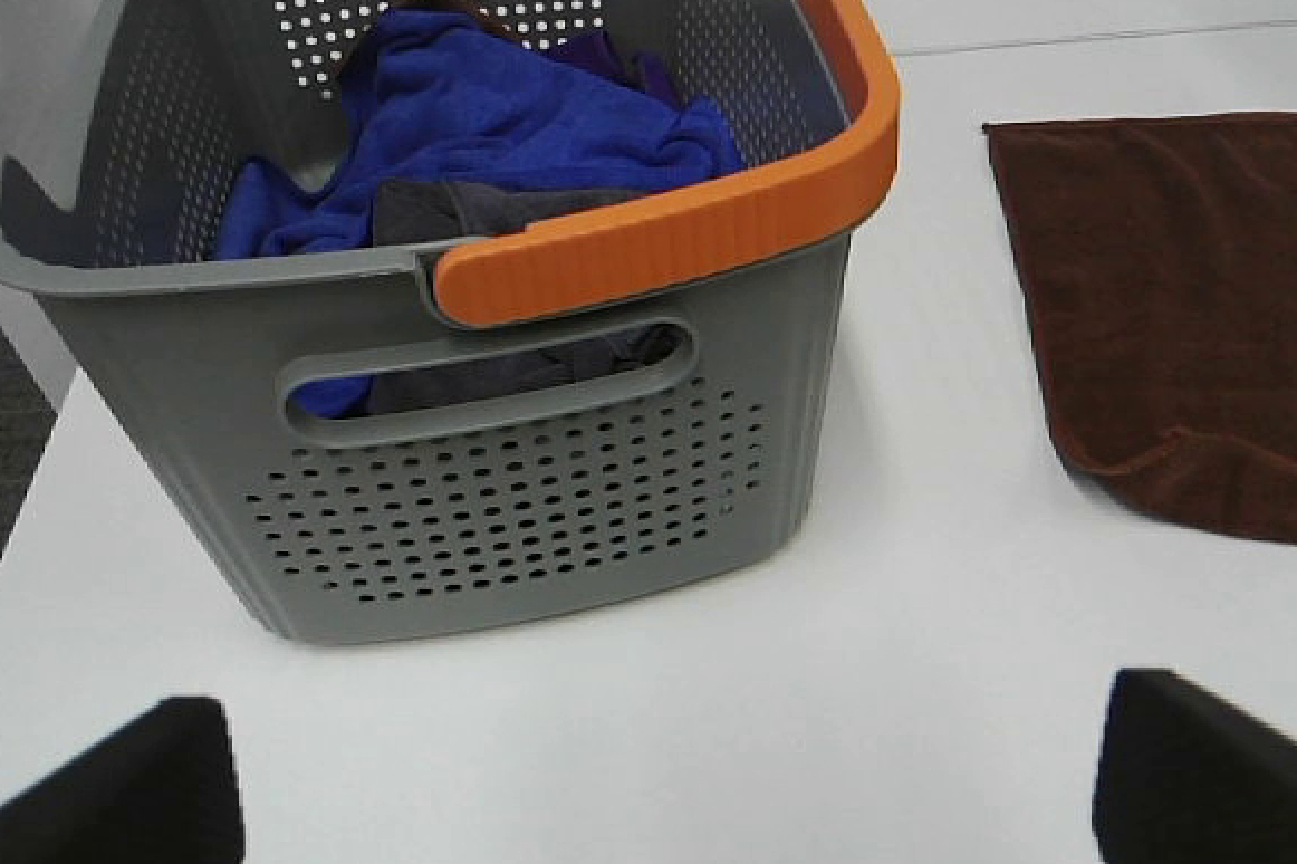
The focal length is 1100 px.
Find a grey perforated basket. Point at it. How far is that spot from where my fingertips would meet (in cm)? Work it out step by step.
Where the fingertips would meet: at (657, 761), depth ≈ 12.1 cm
Grey perforated basket: at (655, 476), depth ≈ 37.4 cm
Ahead = object depth - fingertip depth = 37.4 - 12.1 = 25.3 cm
Right of the fingertips ≈ -0.1 cm
Down from the fingertips ≈ -3.0 cm
Distance = sqrt(ahead^2 + right^2 + down^2) = sqrt(25.3^2 + (-0.1)^2 + (-3.0)^2) = 25.5 cm
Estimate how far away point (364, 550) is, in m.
0.374
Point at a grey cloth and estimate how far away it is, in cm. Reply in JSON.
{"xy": [411, 213], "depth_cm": 49.6}
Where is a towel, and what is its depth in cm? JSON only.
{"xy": [1195, 253], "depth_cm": 55.8}
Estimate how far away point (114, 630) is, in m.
0.437
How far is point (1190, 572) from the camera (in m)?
0.432
